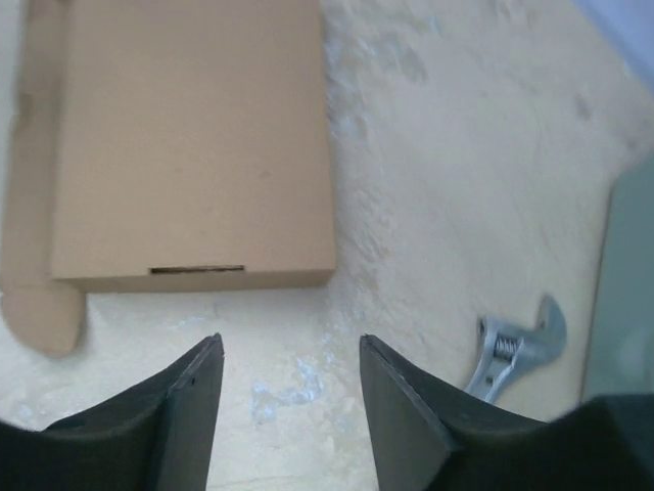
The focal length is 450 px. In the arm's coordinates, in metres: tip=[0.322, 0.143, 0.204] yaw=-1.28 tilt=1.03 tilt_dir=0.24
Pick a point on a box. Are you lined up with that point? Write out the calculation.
Box: at (170, 196)
Going straight down, the gripper lands at: (272, 341)
Offset right in the picture ≈ -0.070 m
Offset up in the picture ≈ 0.092 m
Picture right, in the arm's axes = (cos(yaw), sin(yaw)) = (cos(-1.28), sin(-1.28)) = (0.287, -0.958)
Picture up, in the arm's axes = (-sin(yaw), cos(yaw)) = (0.958, 0.287)
Move = offset right × picture right + offset up × picture up = -0.070 × (0.287, -0.958) + 0.092 × (0.958, 0.287) = (0.068, 0.093) m
New position = tip + move = (0.322, 0.143) + (0.068, 0.093) = (0.390, 0.236) m
Distance to move = √(0.068² + 0.093²) = 0.115 m
Lined up (within 0.02 m)? 0.115 ≥ 0.02, so no
